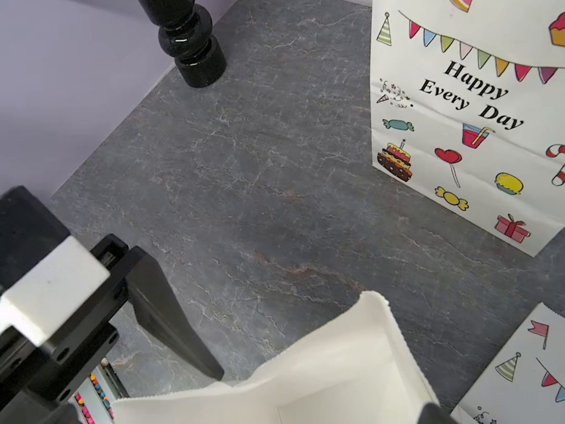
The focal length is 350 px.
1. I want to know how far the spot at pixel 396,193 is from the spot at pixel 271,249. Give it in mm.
180 mm
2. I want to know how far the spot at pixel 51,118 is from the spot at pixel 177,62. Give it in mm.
264 mm
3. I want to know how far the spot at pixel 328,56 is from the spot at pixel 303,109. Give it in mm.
112 mm
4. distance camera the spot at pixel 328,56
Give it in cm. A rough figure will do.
63 cm
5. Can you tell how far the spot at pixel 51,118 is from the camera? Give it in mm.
633 mm
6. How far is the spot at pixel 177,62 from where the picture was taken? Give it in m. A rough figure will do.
0.64 m
